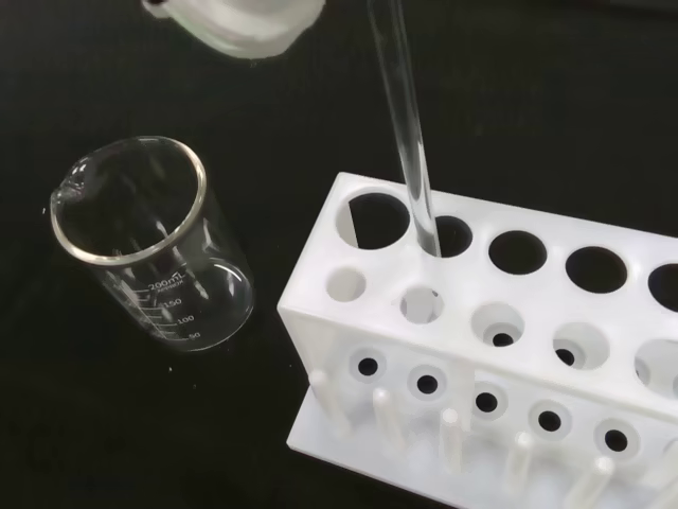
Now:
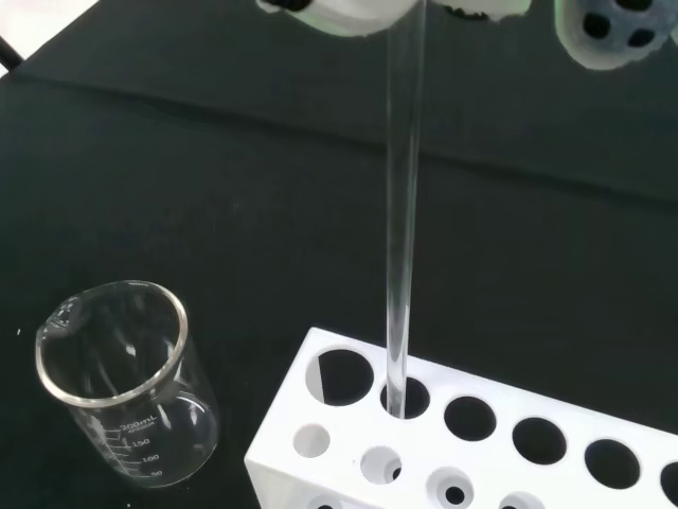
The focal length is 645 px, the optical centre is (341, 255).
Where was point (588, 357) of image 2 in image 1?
[647, 195]
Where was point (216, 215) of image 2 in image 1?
[234, 78]
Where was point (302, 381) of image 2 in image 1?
[332, 226]
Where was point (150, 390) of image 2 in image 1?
[173, 246]
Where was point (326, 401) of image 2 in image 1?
[360, 246]
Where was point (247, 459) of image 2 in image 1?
[280, 307]
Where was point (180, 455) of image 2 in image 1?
[216, 317]
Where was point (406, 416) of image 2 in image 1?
[444, 254]
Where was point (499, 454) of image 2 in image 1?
[551, 286]
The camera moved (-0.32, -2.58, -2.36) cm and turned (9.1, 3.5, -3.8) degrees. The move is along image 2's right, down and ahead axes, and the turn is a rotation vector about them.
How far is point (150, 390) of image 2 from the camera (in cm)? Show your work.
Match in image 1: (173, 246)
Lens distortion: small
With the camera's turn undone = (173, 246) rotated by (-9.1, -3.5, 3.8) degrees = (126, 337)
Disparity in y = 337 - 390 = -53 px
Pixels from centre = 337 - 255 = 82 px
Depth = (focal length × move down - pixels from centre × move ahead) / disparity = (645 × (-2.58) - 82 × (-2.36)) / (-53) = (-1664.1 - (-193.52)) / (-53) = -1470.58 / (-53) = 27.7 cm
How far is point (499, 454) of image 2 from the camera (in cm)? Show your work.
Match in image 1: (551, 286)
Lens distortion: small
With the camera's turn undone = (551, 286) rotated by (-9.1, -3.5, 3.8) degrees = (506, 402)
Disparity in y = 402 - 454 = -52 px
Pixels from centre = 402 - 255 = 147 px
Depth = (focal length × move down - pixels from centre × move ahead) / disparity = (645 × (-2.58) - 147 × (-2.36)) / (-52) = (-1664.1 - (-346.92)) / (-52) = -1317.18 / (-52) = 25.3 cm
